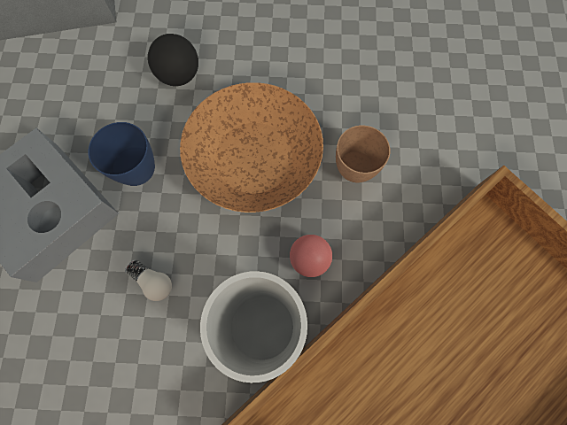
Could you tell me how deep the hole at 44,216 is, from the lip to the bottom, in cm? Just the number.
2.0
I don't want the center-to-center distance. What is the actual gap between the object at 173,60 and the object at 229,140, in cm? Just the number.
4.5
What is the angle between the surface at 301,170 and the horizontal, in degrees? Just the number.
43
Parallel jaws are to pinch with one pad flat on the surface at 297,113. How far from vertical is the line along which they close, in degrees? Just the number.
47
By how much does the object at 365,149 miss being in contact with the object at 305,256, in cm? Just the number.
7.1
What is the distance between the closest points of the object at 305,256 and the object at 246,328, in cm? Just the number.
2.7
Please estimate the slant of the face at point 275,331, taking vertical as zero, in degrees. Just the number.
90
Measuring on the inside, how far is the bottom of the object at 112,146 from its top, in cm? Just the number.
4.3
